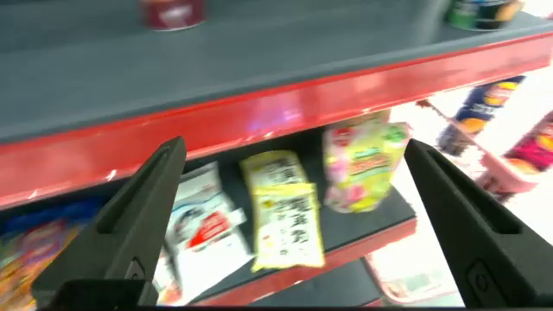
Question: Find the depth of the point at 479,194. Tell me briefly.
Answer: It's about 93mm away.

Question: What's the distance from my viewpoint to the point at 180,277? Tell me briefly.
Answer: Roughly 521mm from the viewpoint.

Question: Is the point at 236,124 more remote from the camera than the point at 307,43? Answer yes or no.
Answer: no

Question: Tell me the distance from the viewpoint to the point at 47,41. Tell me briefly.
Answer: Roughly 296mm.

Question: Quick check: how far is the point at 307,43 from the point at 480,28? Tell me briefly.
Answer: approx 191mm

